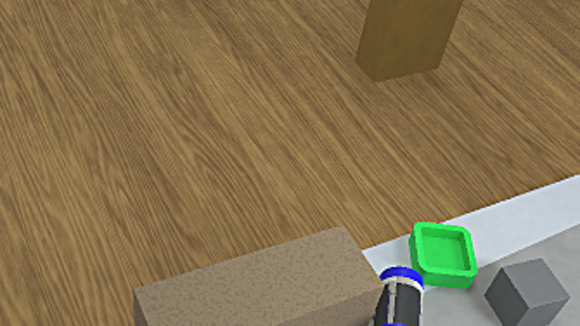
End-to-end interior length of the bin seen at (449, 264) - 0.064 m
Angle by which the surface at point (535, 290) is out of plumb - 90 degrees
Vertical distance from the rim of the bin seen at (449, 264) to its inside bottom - 0.017 m
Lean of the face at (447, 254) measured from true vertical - 90 degrees
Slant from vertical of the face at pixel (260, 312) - 90 degrees
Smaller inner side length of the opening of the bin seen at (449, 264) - 0.058 m
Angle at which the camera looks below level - 43 degrees
